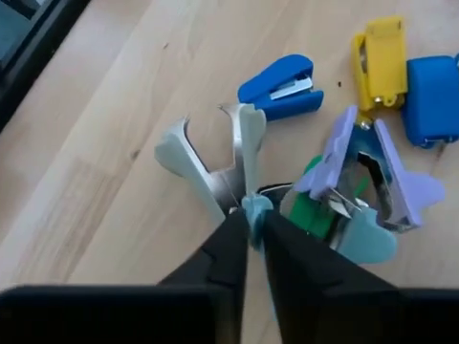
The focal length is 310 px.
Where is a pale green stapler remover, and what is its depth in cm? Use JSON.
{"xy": [195, 171], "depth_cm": 12.9}
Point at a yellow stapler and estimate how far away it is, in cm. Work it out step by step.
Location: (380, 57)
Edge pixels: (375, 19), (382, 107)
Apparent size = √((382 - 375)² + (107 - 19)²) = 88 px
Actual size ≈ 3.8 cm
Depth = focal length · actual size / apparent size = 310 · 3.8 / 88 = 13.4 cm
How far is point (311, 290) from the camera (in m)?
0.062
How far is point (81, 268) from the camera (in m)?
0.149
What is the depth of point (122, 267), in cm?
14.6
